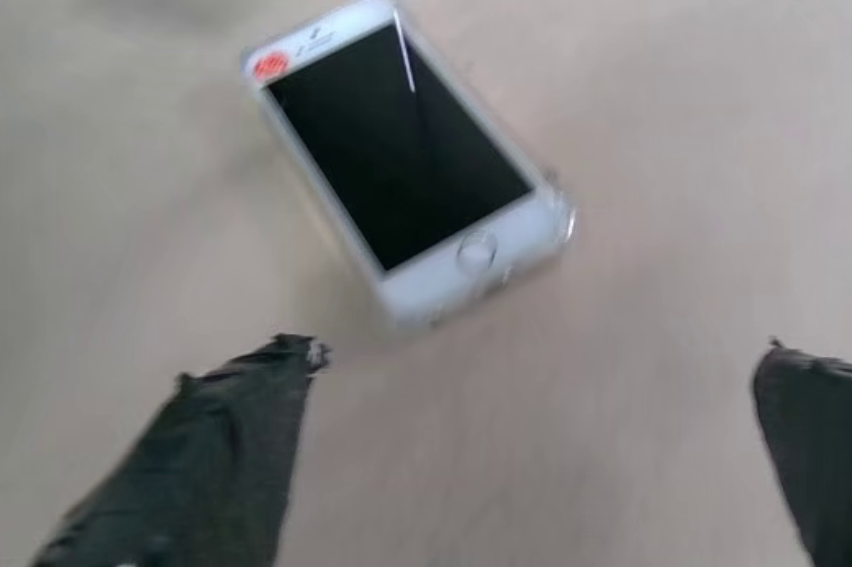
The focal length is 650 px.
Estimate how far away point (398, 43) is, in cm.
22.3
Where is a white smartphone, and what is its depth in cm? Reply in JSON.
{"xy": [439, 205], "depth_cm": 18.9}
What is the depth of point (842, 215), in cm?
17.6
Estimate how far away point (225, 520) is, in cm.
6.9
